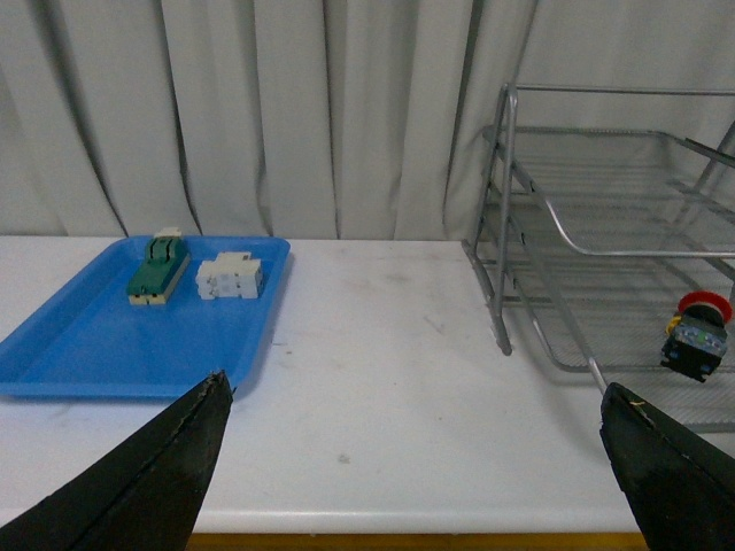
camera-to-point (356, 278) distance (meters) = 0.650
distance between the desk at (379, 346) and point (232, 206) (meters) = 0.336
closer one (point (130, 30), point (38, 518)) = point (38, 518)
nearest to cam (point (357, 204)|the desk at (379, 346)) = desk at (379, 346)
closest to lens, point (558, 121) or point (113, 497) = point (113, 497)
